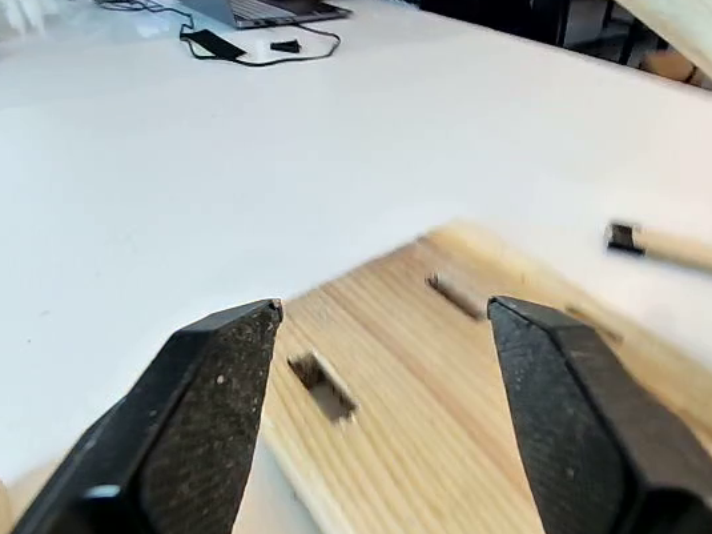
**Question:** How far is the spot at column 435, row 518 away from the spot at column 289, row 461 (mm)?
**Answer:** The real-world distance between the spot at column 435, row 518 and the spot at column 289, row 461 is approximately 57 millimetres.

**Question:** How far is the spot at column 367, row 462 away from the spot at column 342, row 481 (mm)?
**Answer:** The real-world distance between the spot at column 367, row 462 and the spot at column 342, row 481 is approximately 11 millimetres.

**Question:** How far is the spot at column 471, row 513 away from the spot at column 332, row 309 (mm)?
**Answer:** The real-world distance between the spot at column 471, row 513 and the spot at column 332, row 309 is approximately 110 millimetres.

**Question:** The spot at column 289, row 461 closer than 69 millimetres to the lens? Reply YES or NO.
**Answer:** NO

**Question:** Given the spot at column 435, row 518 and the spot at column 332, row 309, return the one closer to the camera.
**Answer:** When the spot at column 435, row 518 and the spot at column 332, row 309 are compared by distance to the camera, the closer is the spot at column 435, row 518.

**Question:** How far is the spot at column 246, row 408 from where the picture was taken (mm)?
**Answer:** In camera coordinates, the spot at column 246, row 408 has a depth of 82 millimetres.

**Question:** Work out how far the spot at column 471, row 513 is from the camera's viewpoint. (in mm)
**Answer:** From the look of it, the spot at column 471, row 513 is 136 millimetres from the camera.

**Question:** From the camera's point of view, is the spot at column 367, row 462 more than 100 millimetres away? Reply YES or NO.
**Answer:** YES

